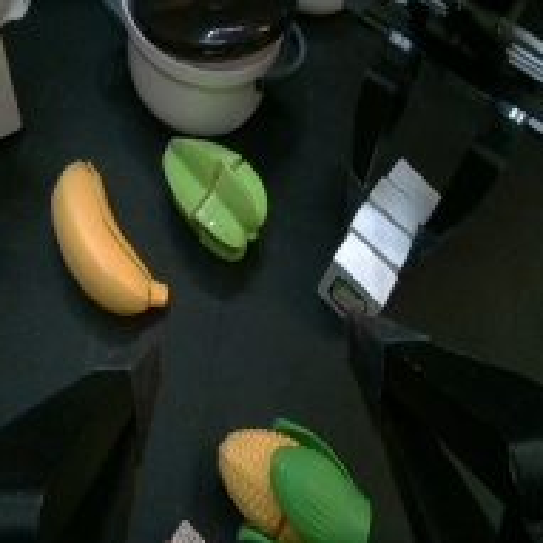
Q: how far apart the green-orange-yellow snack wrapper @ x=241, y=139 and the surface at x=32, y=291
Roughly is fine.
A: Can't see any green-orange-yellow snack wrapper
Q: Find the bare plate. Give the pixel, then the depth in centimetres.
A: Not visible
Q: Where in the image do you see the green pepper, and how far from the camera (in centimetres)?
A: x=223, y=194, 29 centimetres
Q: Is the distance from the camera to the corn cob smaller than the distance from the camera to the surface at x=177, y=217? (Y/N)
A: Y
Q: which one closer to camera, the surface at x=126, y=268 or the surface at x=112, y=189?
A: The surface at x=126, y=268
